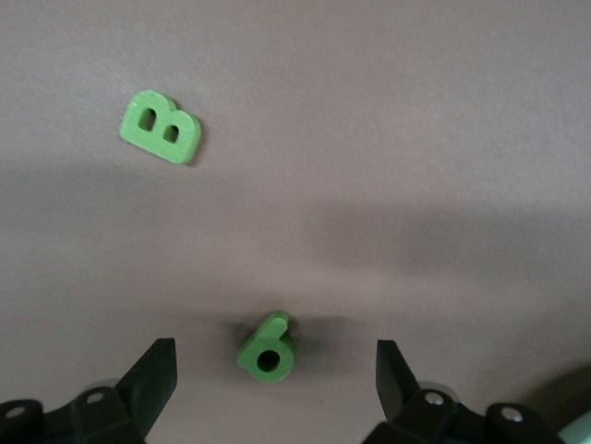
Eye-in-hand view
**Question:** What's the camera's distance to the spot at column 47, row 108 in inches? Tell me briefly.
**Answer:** 6.4 inches, roughly.

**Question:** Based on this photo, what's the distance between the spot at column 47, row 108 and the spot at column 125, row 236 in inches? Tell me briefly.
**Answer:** Straight line: 2.6 inches.

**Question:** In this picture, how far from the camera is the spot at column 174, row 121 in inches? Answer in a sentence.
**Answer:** The spot at column 174, row 121 sits about 6.0 inches away.

